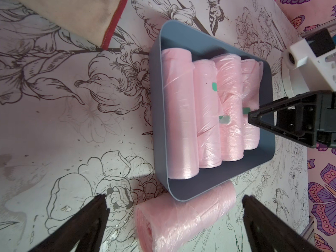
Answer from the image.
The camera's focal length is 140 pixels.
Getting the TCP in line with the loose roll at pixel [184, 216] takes 0.8 centimeters to the right and 5.9 centimeters down.
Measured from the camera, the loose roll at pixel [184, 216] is 14.7 centimeters away.
